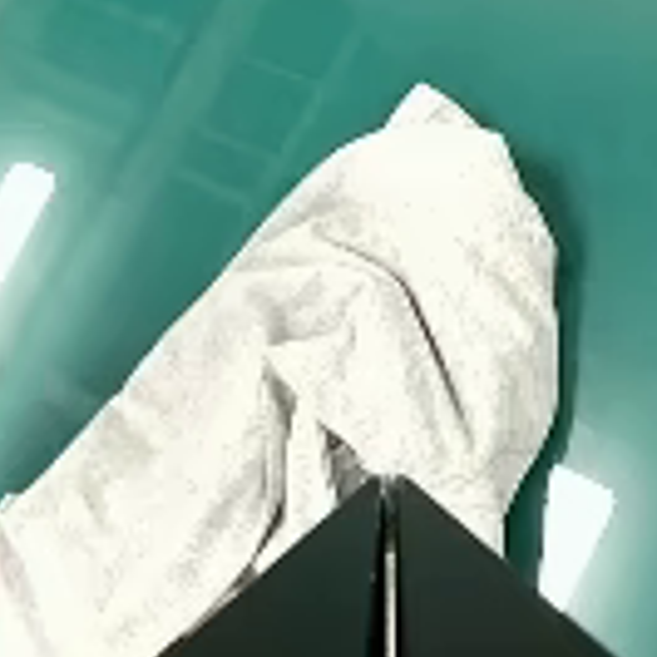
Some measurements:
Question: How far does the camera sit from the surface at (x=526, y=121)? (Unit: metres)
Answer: 0.611 m

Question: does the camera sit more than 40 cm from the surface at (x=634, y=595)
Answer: yes

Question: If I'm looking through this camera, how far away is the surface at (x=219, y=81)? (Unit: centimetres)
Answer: 71.1 cm

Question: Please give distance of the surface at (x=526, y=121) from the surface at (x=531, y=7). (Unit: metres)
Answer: 0.069 m

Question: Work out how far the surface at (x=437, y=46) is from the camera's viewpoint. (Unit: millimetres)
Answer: 649 mm

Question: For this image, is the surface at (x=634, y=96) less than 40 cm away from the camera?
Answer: no

